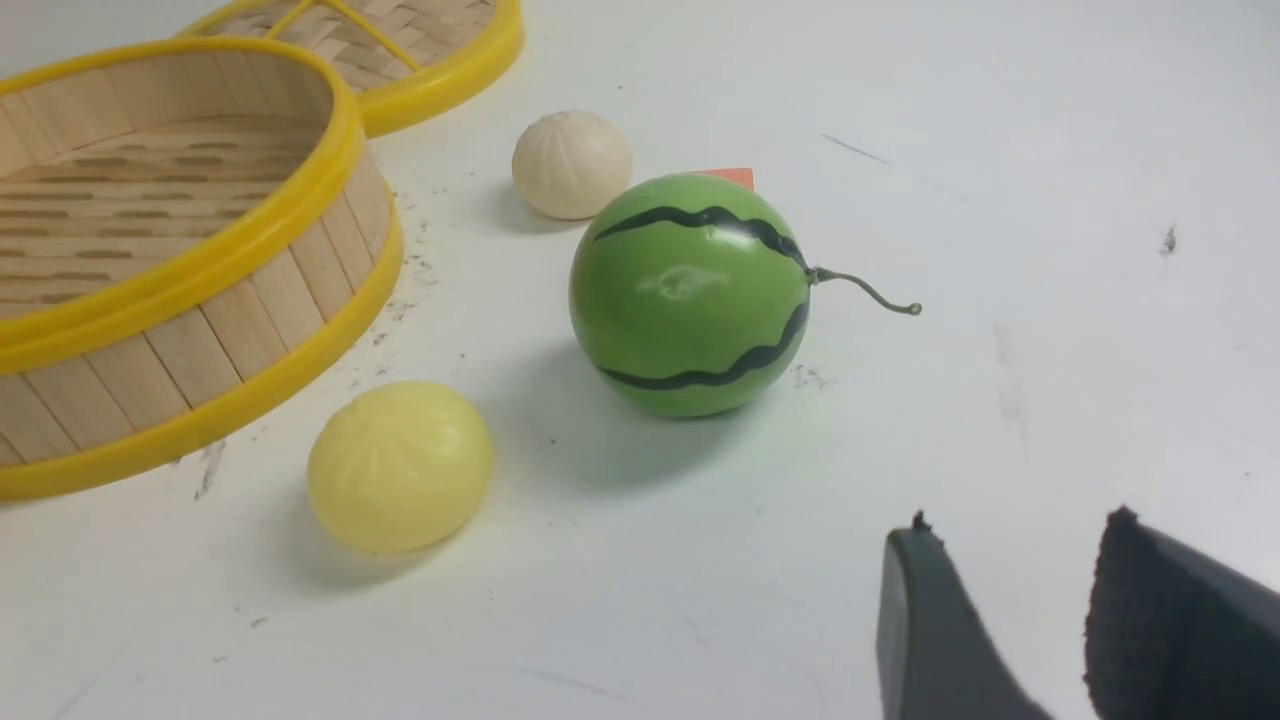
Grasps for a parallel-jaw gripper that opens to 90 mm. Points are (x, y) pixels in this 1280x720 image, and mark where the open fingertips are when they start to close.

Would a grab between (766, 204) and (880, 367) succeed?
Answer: No

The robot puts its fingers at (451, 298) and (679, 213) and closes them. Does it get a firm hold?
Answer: No

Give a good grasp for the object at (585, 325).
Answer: [[550, 322], [824, 264]]

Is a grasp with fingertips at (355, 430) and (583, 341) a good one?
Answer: No

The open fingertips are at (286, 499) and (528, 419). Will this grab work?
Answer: Yes

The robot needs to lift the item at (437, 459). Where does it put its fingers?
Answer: [[292, 548], [527, 438]]

